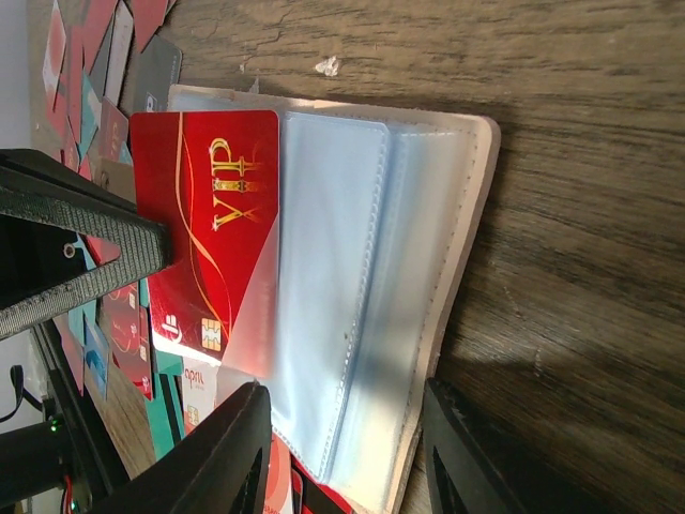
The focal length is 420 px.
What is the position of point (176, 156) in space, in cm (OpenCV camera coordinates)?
(-5.3, -3.2, 13.3)

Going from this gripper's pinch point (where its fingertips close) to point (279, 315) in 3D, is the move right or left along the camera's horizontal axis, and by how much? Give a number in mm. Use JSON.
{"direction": "left", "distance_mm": 20}

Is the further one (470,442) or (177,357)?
(177,357)

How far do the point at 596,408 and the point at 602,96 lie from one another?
0.054m

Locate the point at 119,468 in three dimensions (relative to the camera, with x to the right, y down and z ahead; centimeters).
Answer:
(-17.9, 17.1, 33.5)

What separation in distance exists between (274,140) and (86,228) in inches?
2.81

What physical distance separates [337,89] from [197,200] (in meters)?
0.057

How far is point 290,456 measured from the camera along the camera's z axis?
0.139 meters

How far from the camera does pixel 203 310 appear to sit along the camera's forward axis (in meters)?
0.145

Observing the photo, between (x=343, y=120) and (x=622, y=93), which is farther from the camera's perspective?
(x=343, y=120)

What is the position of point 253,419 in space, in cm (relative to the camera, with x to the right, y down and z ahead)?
(-1.7, 3.2, 8.3)

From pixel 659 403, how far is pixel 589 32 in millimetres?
63

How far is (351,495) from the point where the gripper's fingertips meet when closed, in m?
0.032

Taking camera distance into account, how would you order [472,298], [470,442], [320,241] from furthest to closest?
[320,241]
[472,298]
[470,442]

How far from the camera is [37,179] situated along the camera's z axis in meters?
0.140

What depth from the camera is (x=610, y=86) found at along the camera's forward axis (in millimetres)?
69

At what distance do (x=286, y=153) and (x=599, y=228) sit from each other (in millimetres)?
82

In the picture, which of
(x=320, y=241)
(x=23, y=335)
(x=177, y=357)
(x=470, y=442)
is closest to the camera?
(x=470, y=442)

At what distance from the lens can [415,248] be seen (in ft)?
0.299

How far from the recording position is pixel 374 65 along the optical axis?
0.106 metres

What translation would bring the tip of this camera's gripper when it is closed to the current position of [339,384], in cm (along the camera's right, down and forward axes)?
(-0.2, -0.1, 1.3)

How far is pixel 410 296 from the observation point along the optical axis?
0.306ft

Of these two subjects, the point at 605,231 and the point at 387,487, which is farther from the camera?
the point at 387,487

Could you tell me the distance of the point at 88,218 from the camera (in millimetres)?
136

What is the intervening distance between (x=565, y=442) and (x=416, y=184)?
0.189 ft

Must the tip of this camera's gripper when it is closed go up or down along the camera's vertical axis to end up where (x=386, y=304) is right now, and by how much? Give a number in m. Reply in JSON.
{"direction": "up", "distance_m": 0.023}

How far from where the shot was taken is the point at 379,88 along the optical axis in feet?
0.345
